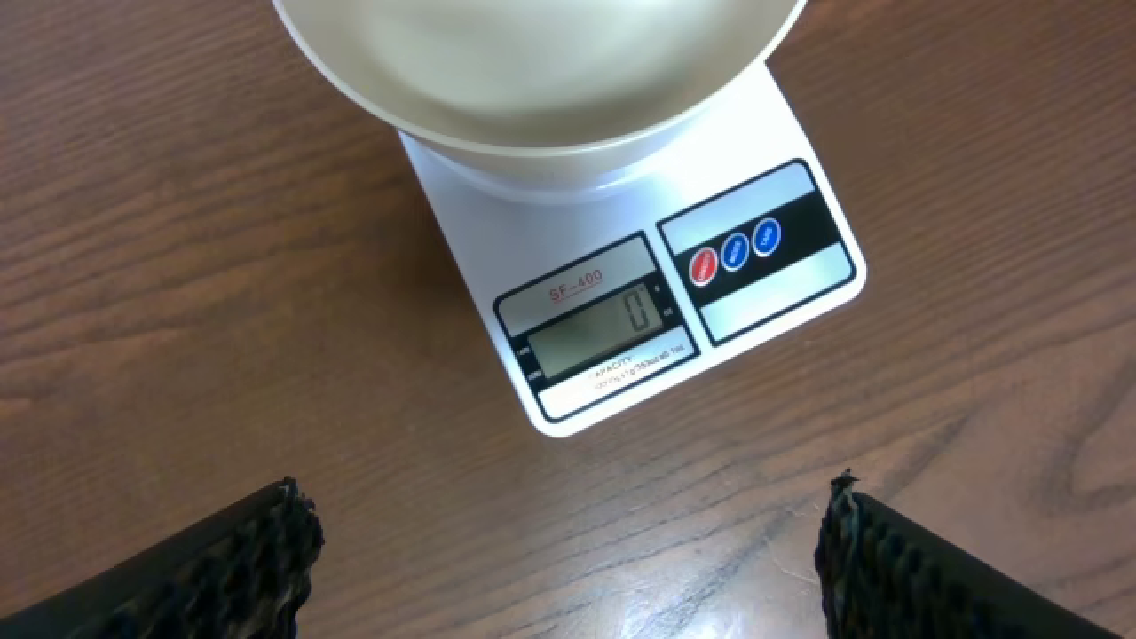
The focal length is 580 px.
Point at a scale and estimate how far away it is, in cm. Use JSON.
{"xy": [648, 272], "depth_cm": 23.3}
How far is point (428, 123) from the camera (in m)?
0.211
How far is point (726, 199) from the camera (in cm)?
23.5
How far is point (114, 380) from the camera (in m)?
0.251
